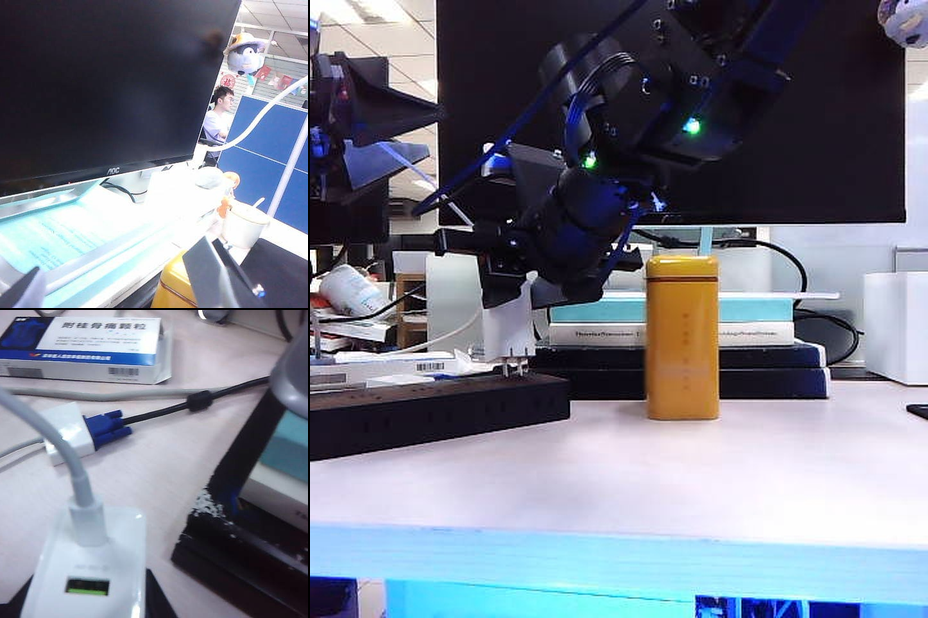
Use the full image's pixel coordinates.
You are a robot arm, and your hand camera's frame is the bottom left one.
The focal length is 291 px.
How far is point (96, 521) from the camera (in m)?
0.09
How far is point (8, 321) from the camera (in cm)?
41.5
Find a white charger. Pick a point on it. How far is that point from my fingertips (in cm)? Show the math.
Where the fingertips would meet: pixel (91, 576), depth ≈ 9.6 cm
White charger: pixel (86, 580), depth ≈ 8.1 cm
Ahead = object depth − fingertip depth = 8.1 − 9.6 = -1.5 cm
Right of the fingertips ≈ 0.0 cm
Down from the fingertips ≈ -0.5 cm
Distance = √(ahead² + right² + down²) = √((-1.5)² + 0.0² + (-0.5)²) = 1.6 cm
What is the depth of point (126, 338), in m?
0.33
